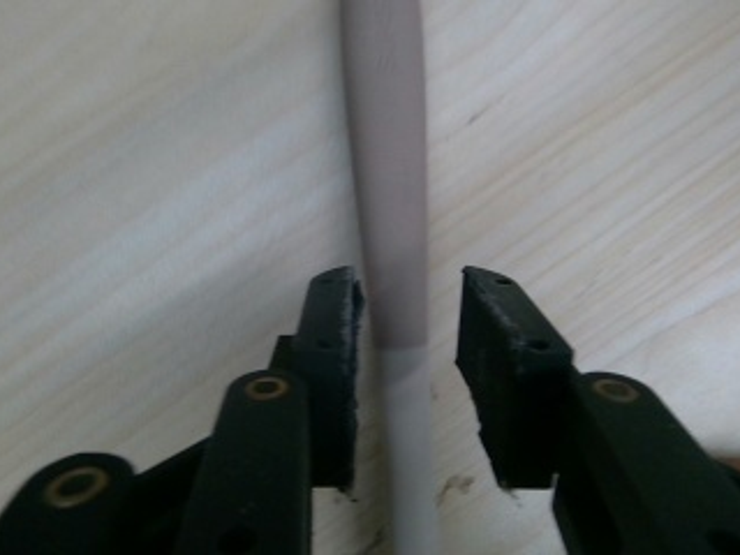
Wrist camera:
> The spot at pixel [54, 345] — depth? (Unit: cm) A rough figure will do.
14
> How far away from the viewer does the spot at pixel [359, 500] sit? (Unit: cm) A rough figure will do.
14
> If you measured straight from the spot at pixel [371, 195] to the spot at pixel [54, 345] with a ruler, what would you get? (Unit: cm) A rough figure will do.
10
> Need depth of the spot at pixel [77, 311] from the camera. (Unit: cm) A rough figure will do.
14
> Could you tell me how far apart the spot at pixel [454, 209] and the spot at pixel [77, 311] really are? (Unit: cm) A rough figure will do.
11
> Checking: how far is the spot at pixel [373, 230] from my camera right now? (Unit: cm) A rough figure will do.
13
